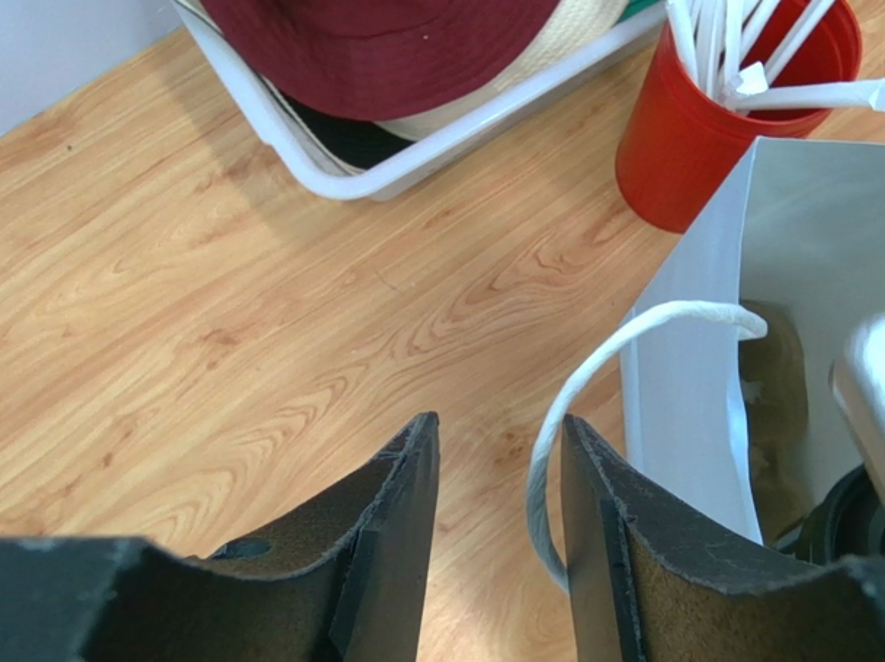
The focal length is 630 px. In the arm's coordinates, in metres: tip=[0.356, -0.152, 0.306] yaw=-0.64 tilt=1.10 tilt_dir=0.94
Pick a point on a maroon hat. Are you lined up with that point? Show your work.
Maroon hat: pixel (374, 58)
Where the gripper would land if lowered vertically: (504, 474)
Offset right in the image ≈ -0.077 m
Offset up in the image ≈ 0.227 m
Image right, in the arm's axes = (cos(yaw), sin(yaw)) = (cos(-0.64), sin(-0.64)) = (0.802, -0.597)
Image up, in the arm's axes = (-sin(yaw), cos(yaw)) = (0.597, 0.802)
Move = offset right × image right + offset up × image up = -0.077 × (0.802, -0.597) + 0.227 × (0.597, 0.802) = (0.074, 0.228) m
New position = tip + move = (0.356, -0.152) + (0.074, 0.228) = (0.430, 0.076) m
Distance to move = √(0.074² + 0.228²) = 0.240 m
Lined up (within 0.02 m)? 0.240 ≥ 0.02, so no
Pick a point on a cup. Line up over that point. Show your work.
Cup: pixel (688, 138)
Where the gripper would land if lowered vertically: (504, 474)
Offset right in the image ≈ 0.105 m
Offset up in the image ≈ 0.188 m
Image right, in the arm's axes = (cos(yaw), sin(yaw)) = (cos(-0.64), sin(-0.64)) = (0.802, -0.597)
Image up, in the arm's axes = (-sin(yaw), cos(yaw)) = (0.597, 0.802)
Move = offset right × image right + offset up × image up = 0.105 × (0.802, -0.597) + 0.188 × (0.597, 0.802) = (0.196, 0.088) m
New position = tip + move = (0.356, -0.152) + (0.196, 0.088) = (0.552, -0.064) m
Distance to move = √(0.196² + 0.088²) = 0.215 m
Lined up before moving (within 0.02 m)? 0.215 ≥ 0.02, so no
